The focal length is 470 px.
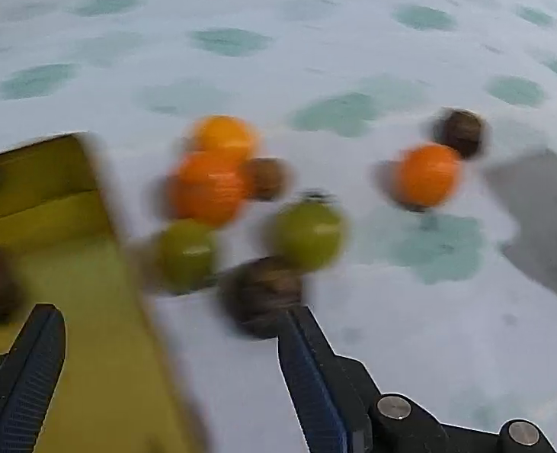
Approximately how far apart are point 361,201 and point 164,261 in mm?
125

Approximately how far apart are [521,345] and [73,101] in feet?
1.103

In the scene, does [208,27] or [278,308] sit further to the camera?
[208,27]

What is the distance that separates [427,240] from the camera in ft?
0.873

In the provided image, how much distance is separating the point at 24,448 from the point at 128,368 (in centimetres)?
13.5

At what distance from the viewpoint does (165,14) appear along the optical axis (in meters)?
0.393

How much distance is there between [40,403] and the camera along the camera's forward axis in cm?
8.6

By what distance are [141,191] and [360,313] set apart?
0.143m

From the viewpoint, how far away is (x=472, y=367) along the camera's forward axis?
0.222 meters

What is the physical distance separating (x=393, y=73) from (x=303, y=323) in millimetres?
300

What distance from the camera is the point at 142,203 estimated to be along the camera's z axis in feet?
0.861

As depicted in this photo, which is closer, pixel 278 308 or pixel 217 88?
pixel 278 308

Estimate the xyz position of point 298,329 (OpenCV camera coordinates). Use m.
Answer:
(0.005, 0.025, 0.113)

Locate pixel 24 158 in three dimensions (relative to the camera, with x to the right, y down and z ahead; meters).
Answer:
(-0.131, -0.035, 0.217)

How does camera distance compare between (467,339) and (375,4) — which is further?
(375,4)

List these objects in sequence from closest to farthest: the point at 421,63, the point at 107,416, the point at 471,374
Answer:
1. the point at 107,416
2. the point at 471,374
3. the point at 421,63

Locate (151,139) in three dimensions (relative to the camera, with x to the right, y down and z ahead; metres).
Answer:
(-0.082, -0.057, 0.293)

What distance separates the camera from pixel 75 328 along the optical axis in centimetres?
21.2

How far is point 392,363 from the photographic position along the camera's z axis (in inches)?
8.68

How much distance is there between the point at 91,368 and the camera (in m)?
0.202

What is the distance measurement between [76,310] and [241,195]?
103mm

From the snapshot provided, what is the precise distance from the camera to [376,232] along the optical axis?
266mm

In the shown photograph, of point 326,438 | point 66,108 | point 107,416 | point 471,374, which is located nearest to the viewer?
point 326,438
